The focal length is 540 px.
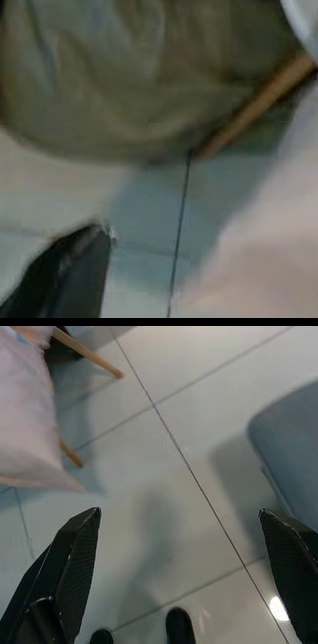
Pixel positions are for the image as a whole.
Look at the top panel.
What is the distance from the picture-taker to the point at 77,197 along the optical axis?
100.4 cm

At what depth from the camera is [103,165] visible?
104.8cm

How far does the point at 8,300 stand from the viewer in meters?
0.085

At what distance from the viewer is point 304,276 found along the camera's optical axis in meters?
0.426

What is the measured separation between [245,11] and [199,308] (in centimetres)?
45.6

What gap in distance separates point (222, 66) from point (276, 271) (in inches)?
17.50

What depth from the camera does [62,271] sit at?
0.088m

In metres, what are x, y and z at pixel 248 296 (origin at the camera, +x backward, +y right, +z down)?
(-0.452, 0.075, 0.117)

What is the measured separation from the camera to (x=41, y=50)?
796 millimetres

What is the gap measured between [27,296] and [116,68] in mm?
688

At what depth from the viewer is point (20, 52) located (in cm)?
81.8

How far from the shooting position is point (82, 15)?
0.747 m

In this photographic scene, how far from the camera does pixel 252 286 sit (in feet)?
1.458

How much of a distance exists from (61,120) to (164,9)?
241 mm

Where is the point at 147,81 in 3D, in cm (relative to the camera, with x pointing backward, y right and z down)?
(-75.6, -1.6, -10.6)

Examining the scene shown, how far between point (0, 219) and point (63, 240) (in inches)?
35.77

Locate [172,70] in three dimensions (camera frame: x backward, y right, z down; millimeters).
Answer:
(-774, 19, -124)
